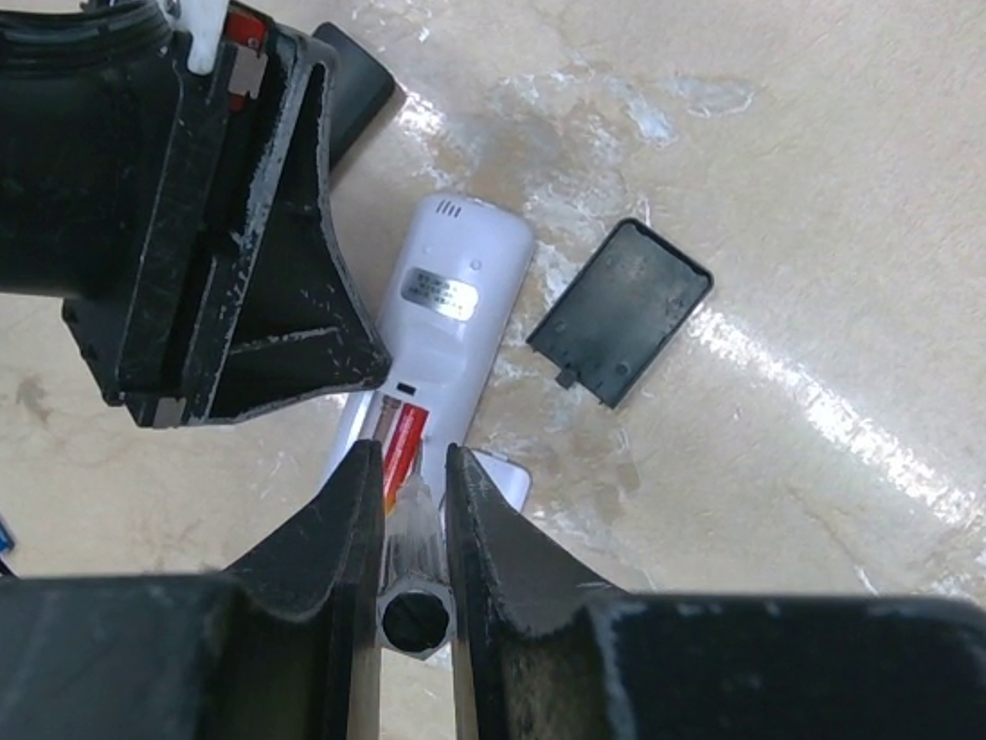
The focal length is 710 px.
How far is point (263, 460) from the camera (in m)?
0.28
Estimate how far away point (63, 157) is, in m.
0.14
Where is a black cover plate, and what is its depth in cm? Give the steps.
Position in the image: (639, 287)
Opposite edges: (562, 383), (671, 247)
Size in pixels = sqrt((671 - 562)**2 + (383 - 247)**2) = 174 px
True size ~ 5.9 cm
Depth = focal length * true size / size in pixels = 710 * 5.9 / 174 = 24.1 cm
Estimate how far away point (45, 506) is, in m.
0.32
